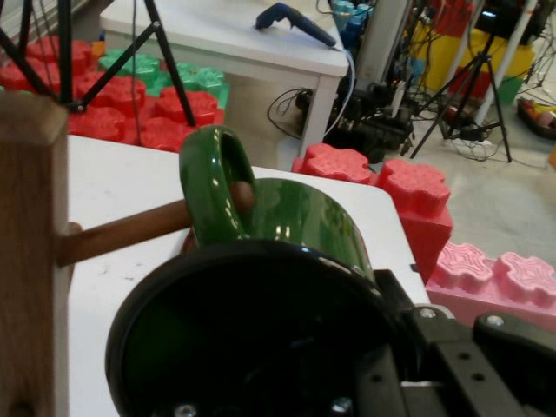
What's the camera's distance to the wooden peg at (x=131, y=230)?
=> approx. 6.4 inches
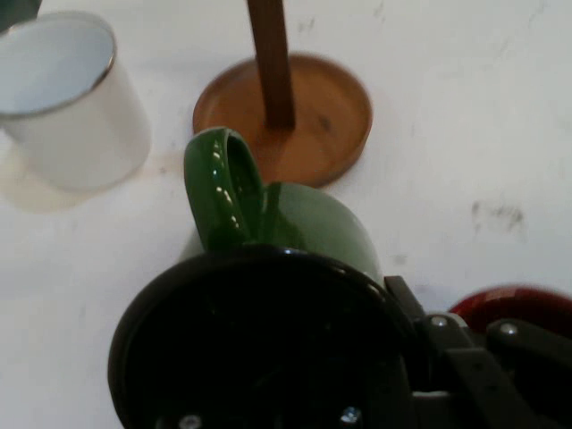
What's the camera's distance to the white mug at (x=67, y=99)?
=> approx. 13.9 inches
